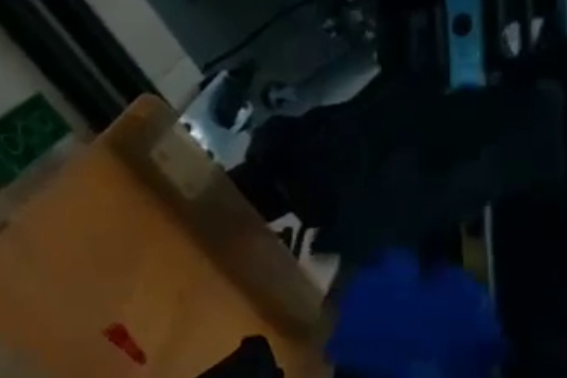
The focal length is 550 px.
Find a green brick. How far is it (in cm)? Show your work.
Pixel: (12, 142)
Edges: (4, 116), (33, 160)
Span in pixels = sqrt((33 - 4)^2 + (160 - 116)^2) = 53 px
Actual span: about 3.0 cm
Distance = focal length * actual span / span in pixels = 550 * 3.0 / 53 = 31.1 cm
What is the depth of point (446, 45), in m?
0.17
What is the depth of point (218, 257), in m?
0.48
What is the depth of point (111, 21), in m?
0.47
